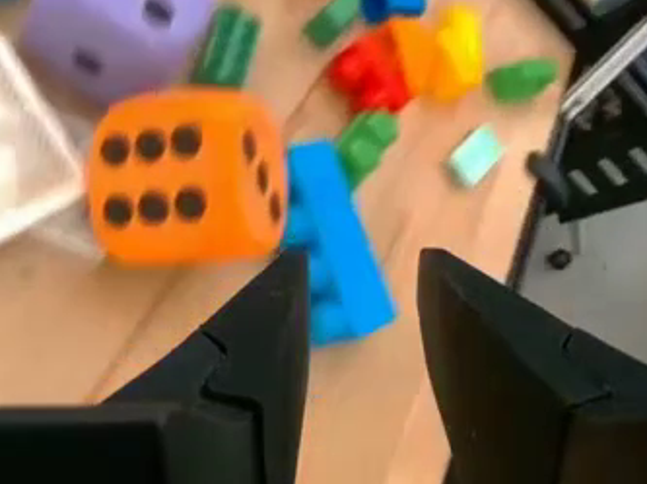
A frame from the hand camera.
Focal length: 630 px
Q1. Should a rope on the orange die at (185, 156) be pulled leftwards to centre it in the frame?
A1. No.

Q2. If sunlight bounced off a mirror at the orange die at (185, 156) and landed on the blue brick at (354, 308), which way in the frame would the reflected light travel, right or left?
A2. Right.

